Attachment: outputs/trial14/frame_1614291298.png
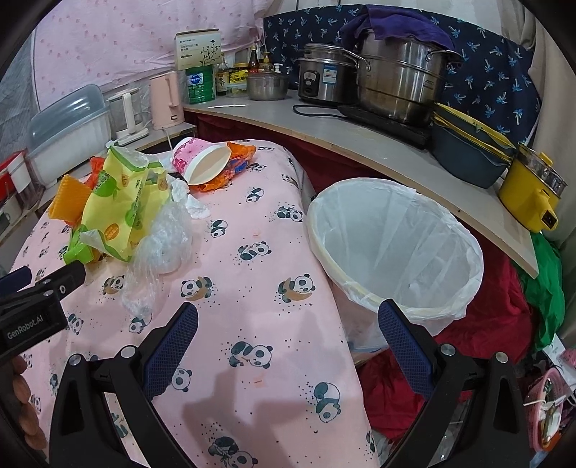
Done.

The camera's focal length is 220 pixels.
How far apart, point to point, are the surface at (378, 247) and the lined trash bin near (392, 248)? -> 3.1 centimetres
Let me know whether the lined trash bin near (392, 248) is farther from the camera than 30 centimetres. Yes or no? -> yes
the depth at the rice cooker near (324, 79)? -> 64.1 centimetres
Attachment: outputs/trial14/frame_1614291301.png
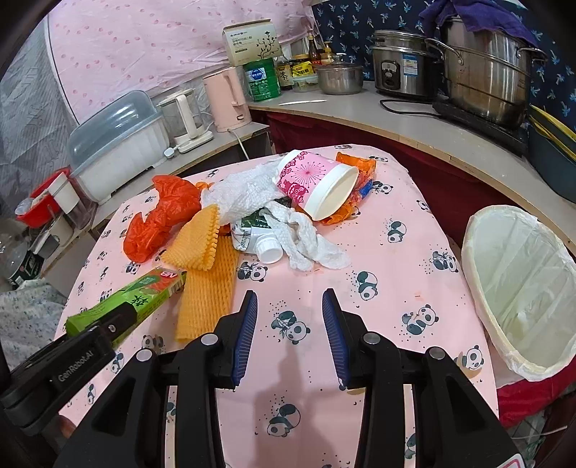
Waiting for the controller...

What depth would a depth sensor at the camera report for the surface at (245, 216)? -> 25.4 centimetres
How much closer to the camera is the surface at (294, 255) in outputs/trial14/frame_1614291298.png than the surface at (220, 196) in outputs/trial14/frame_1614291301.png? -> 6.6 centimetres
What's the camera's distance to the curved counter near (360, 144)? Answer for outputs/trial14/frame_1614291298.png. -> 43.8 centimetres
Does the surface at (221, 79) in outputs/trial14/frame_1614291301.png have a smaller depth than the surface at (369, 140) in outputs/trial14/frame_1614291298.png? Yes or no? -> no
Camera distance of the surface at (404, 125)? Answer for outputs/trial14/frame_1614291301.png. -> 40.1 centimetres
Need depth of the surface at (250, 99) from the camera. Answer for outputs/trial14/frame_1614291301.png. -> 80.8 centimetres
